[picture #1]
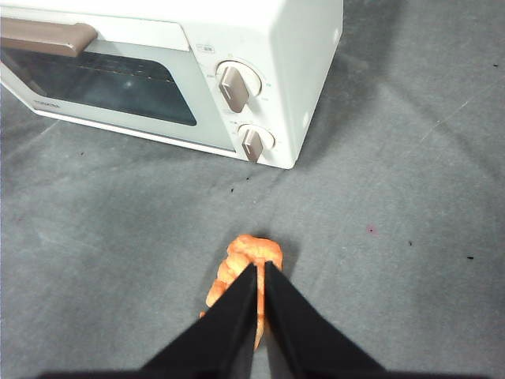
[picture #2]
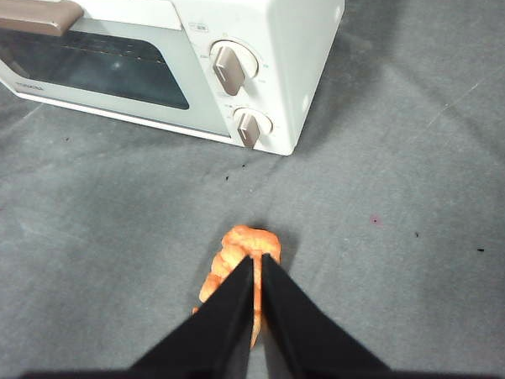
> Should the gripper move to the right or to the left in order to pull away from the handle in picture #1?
right
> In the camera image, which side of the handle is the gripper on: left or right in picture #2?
right
